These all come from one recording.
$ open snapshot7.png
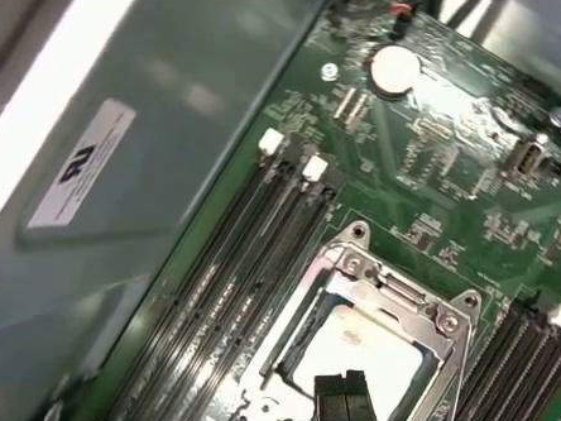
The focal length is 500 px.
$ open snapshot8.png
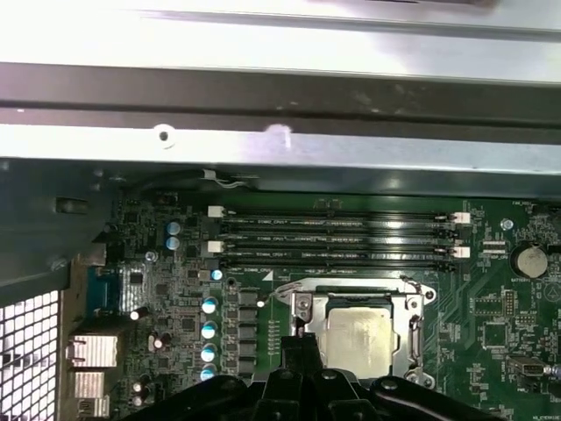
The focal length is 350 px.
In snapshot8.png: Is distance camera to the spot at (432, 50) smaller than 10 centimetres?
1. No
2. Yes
1. No
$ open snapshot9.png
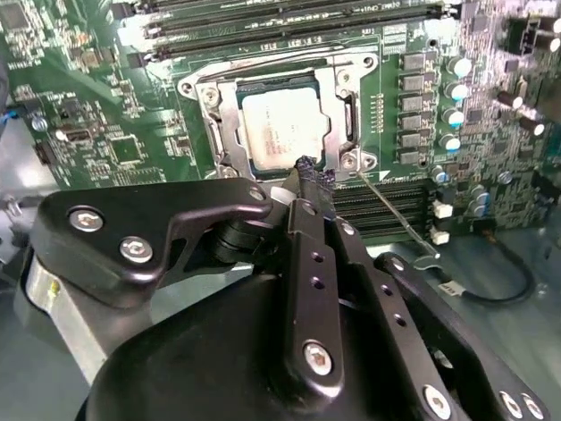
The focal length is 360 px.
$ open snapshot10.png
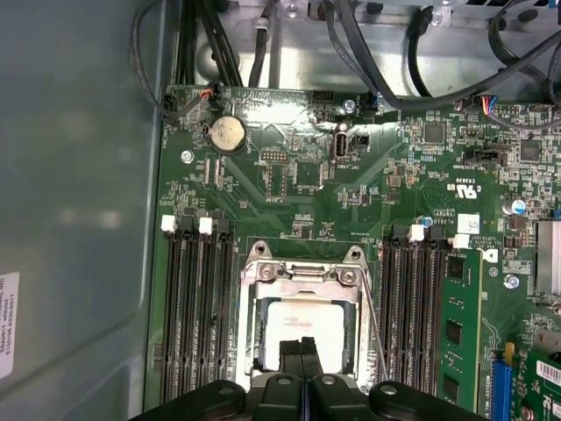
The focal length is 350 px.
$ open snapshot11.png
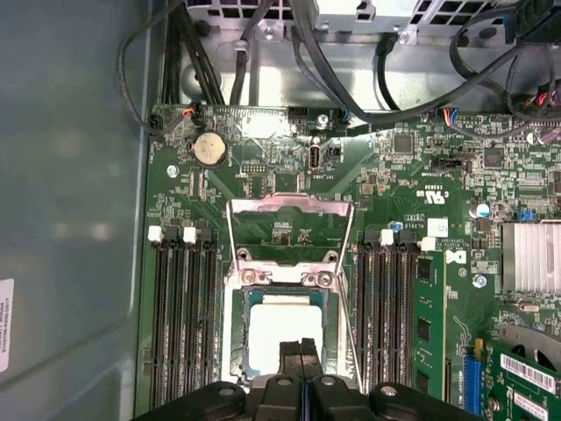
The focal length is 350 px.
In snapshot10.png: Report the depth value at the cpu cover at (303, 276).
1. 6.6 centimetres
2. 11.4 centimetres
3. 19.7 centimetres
3. 19.7 centimetres
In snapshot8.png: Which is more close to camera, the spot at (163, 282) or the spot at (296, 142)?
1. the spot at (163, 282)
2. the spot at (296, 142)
2. the spot at (296, 142)
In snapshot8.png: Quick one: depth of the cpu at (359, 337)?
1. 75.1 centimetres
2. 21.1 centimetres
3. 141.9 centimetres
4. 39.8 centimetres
2. 21.1 centimetres
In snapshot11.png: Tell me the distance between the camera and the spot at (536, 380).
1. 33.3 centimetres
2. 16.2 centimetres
2. 16.2 centimetres
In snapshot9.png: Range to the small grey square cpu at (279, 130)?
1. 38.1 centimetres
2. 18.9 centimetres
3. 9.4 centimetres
2. 18.9 centimetres
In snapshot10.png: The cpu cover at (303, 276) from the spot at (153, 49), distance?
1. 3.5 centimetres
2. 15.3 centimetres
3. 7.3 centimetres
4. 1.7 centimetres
2. 15.3 centimetres
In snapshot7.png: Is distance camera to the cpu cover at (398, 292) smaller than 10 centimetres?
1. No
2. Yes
1. No
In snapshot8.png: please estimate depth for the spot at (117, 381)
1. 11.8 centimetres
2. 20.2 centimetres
2. 20.2 centimetres
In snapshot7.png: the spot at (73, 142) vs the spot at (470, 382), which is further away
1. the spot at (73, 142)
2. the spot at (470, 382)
2. the spot at (470, 382)
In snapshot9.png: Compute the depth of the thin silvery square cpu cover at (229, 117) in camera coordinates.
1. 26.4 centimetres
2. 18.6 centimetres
2. 18.6 centimetres
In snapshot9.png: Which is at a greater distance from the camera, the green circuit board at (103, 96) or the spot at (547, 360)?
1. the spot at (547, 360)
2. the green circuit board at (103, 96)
2. the green circuit board at (103, 96)
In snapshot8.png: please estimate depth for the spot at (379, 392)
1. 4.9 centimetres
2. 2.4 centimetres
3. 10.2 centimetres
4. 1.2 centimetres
3. 10.2 centimetres
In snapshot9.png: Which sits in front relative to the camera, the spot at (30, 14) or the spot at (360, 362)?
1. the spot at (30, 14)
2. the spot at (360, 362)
2. the spot at (360, 362)
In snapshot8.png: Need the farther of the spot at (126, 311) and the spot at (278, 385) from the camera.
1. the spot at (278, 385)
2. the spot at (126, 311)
2. the spot at (126, 311)
